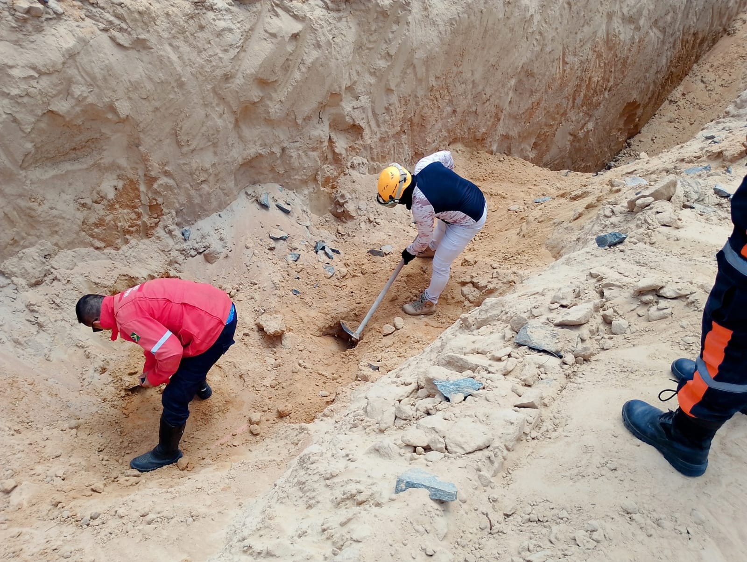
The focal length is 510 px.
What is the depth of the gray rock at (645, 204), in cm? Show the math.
Opposite edges: (633, 211), (653, 198)
Physical size ≈ 17.3 cm
Apparent size = √((653 − 633)² + (211 − 198)²) = 24 px
Distance = focal length × physical size / apparent size = 510 × 17.3 / 24 = 367.6 cm
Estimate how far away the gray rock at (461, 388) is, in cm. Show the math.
Opposite edges: (436, 388), (482, 384)
Physical size ≈ 21.9 cm
Apparent size = √((482 − 436)² + (388 − 384)²) = 46 px
Distance = focal length × physical size / apparent size = 510 × 21.9 / 46 = 242.8 cm
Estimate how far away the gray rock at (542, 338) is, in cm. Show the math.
Opposite edges: (519, 329), (569, 345)
Physical size ≈ 26.6 cm
Apparent size = √((569 − 519)² + (345 − 329)²) = 52 px
Distance = focal length × physical size / apparent size = 510 × 26.6 / 52 = 260.9 cm
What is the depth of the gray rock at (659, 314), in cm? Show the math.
Opposite edges: (647, 315), (672, 310)
Physical size ≈ 12.7 cm
Apparent size = √((672 − 647)² + (315 − 310)²) = 25 px
Distance = focal length × physical size / apparent size = 510 × 12.7 / 25 = 259.1 cm
